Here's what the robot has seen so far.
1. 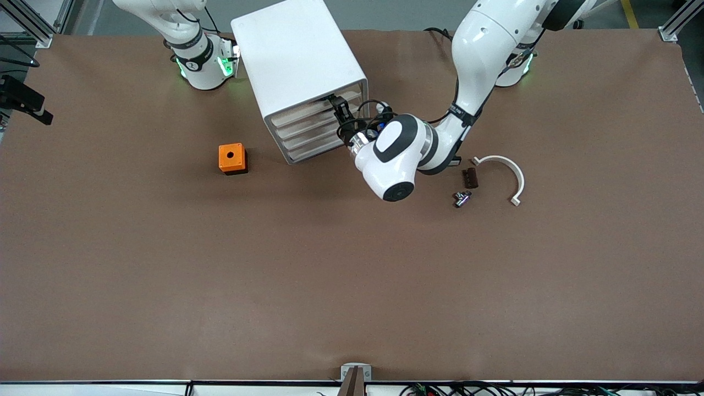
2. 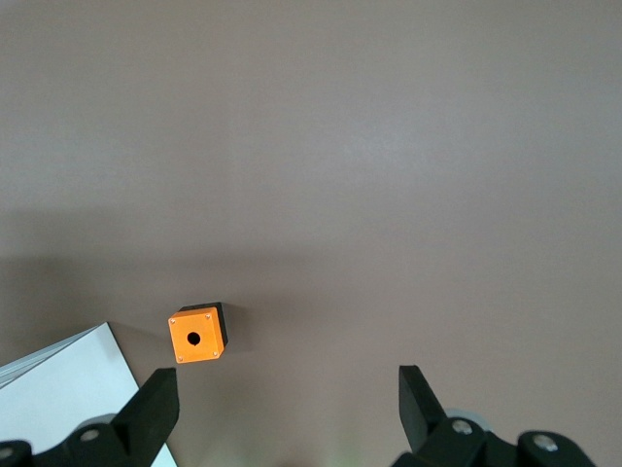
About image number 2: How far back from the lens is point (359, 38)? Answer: 60.1 centimetres
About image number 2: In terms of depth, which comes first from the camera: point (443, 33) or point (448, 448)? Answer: Point (448, 448)
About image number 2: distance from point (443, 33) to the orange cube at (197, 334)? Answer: 62.7 centimetres
